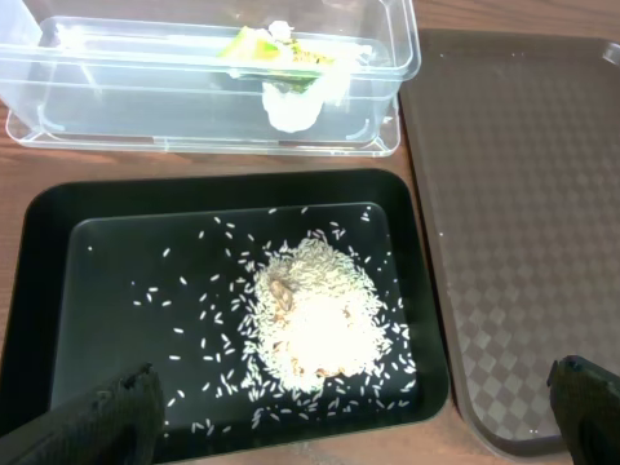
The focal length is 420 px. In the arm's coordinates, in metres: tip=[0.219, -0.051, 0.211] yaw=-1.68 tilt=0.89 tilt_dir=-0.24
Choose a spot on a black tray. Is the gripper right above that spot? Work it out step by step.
Black tray: at (101, 227)
Where the gripper would land: (296, 408)
Offset right in the picture ≈ -0.157 m
Offset up in the picture ≈ 0.125 m
Picture right, in the arm's axes = (cos(yaw), sin(yaw)) = (cos(-1.68), sin(-1.68)) = (-0.109, -0.994)
Picture up, in the arm's axes = (-sin(yaw), cos(yaw)) = (0.994, -0.109)
Move = offset right × picture right + offset up × picture up = -0.157 × (-0.109, -0.994) + 0.125 × (0.994, -0.109) = (0.141, 0.142) m
Goal = tip + move = (0.219, -0.051) + (0.141, 0.142) = (0.360, 0.091) m
Distance to move = √(0.141² + 0.142²) = 0.200 m
Lined up (within 0.02 m)? 0.200 ≥ 0.02, so no
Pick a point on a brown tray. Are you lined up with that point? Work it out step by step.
Brown tray: at (587, 258)
Where the gripper would land: (296, 408)
Offset right in the picture ≈ 0.250 m
Offset up in the picture ≈ 0.128 m
Picture right, in the arm's axes = (cos(yaw), sin(yaw)) = (cos(-1.68), sin(-1.68)) = (-0.109, -0.994)
Picture up, in the arm's axes = (-sin(yaw), cos(yaw)) = (0.994, -0.109)
Move = offset right × picture right + offset up × picture up = 0.250 × (-0.109, -0.994) + 0.128 × (0.994, -0.109) = (0.100, -0.262) m
Goal = tip + move = (0.219, -0.051) + (0.100, -0.262) = (0.319, -0.313) m
Distance to move = √(0.100² + (-0.262)²) = 0.280 m
Lined up (within 0.02 m)? 0.280 ≥ 0.02, so no
